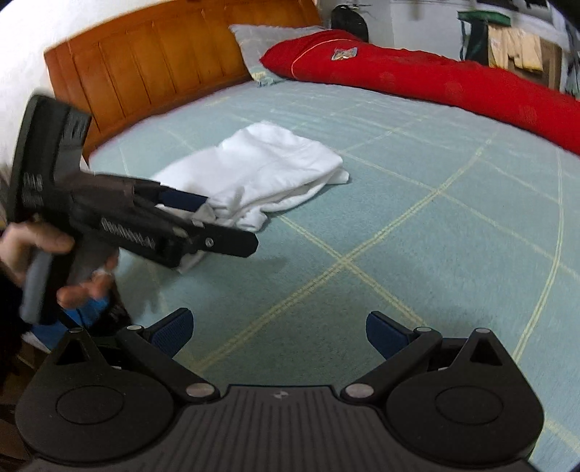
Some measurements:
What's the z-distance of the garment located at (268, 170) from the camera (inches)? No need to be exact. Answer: 12
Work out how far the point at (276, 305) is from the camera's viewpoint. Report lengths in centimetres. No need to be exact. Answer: 22
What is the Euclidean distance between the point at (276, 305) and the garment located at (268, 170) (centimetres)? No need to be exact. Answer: 16
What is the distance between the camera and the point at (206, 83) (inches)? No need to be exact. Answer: 41
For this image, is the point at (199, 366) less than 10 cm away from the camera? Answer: no
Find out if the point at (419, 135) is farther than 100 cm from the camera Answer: no
